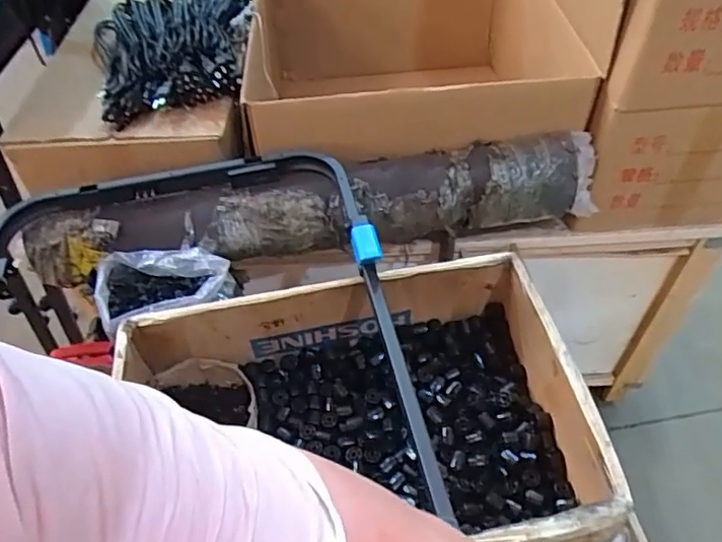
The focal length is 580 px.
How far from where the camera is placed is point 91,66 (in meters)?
1.071

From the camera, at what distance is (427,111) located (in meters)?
0.946

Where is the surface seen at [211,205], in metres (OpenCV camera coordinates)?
(-0.219, -0.096, 0.851)

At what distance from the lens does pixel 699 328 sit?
1.596 m

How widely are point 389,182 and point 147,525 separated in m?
0.686

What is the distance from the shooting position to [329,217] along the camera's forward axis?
84.3 centimetres

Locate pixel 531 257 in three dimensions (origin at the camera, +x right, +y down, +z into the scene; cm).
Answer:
(33.2, -2.7, 112.8)

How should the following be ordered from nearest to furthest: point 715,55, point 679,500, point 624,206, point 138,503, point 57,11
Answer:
point 138,503 → point 715,55 → point 624,206 → point 57,11 → point 679,500

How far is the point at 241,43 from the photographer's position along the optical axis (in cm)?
107.0

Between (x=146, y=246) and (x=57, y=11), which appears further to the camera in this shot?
(x=57, y=11)

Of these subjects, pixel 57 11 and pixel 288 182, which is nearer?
pixel 288 182

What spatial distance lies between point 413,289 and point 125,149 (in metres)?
0.496

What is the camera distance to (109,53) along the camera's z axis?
1.099 meters

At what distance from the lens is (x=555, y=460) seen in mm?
702

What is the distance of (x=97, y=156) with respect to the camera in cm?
90.7

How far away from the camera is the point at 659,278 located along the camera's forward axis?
1.152m

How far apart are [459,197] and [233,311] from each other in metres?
0.374

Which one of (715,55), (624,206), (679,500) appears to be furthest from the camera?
(679,500)

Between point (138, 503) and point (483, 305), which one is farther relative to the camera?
point (483, 305)

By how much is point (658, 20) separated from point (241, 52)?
696 millimetres

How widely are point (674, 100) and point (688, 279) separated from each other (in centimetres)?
44.9

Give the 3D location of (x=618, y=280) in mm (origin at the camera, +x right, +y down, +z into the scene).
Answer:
(517, 19, 1166)

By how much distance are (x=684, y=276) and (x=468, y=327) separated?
1.923 ft
